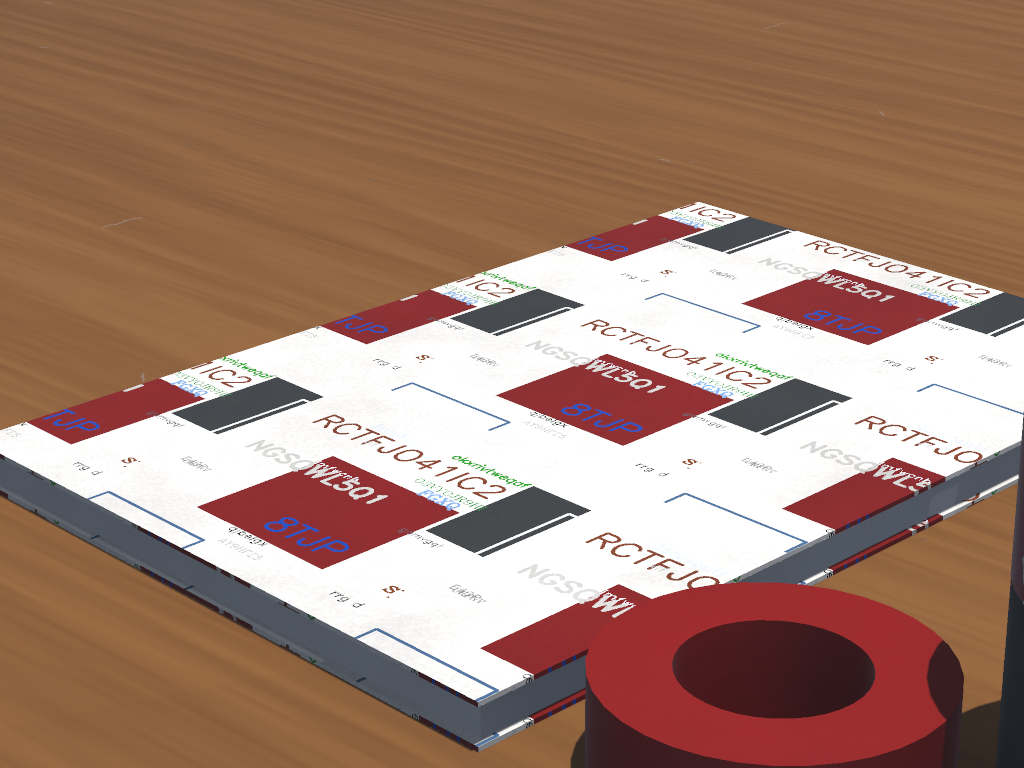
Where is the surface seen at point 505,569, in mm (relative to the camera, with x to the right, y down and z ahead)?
(-1, 33, 441)

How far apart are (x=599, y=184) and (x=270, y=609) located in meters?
0.271

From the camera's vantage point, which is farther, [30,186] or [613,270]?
[30,186]

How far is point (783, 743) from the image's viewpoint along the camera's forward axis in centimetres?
36.6

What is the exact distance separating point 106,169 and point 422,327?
0.179 meters

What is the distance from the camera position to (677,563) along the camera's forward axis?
17.43 inches

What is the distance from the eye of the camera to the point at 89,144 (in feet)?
2.361

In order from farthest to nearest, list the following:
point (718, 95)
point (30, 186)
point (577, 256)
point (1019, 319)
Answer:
point (718, 95), point (30, 186), point (577, 256), point (1019, 319)

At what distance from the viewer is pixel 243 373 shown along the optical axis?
20.79 inches

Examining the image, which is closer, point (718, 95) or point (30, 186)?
point (30, 186)

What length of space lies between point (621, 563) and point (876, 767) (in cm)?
9.0

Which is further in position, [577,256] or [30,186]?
[30,186]

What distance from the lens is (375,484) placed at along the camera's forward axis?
1.558 ft

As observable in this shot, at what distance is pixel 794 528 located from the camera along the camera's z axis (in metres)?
0.456

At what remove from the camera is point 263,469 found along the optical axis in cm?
48.2

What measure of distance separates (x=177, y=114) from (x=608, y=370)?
0.867 ft

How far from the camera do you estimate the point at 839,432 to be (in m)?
0.497

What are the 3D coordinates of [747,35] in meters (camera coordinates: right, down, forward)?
(0.080, -0.119, 0.835)

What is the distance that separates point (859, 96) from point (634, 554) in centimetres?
35.1

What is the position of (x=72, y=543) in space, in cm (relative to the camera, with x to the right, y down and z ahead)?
(-8.5, 3.1, 47.3)

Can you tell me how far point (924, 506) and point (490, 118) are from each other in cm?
29.8

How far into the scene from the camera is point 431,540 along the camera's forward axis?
0.452m

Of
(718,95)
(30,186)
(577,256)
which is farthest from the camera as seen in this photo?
(718,95)
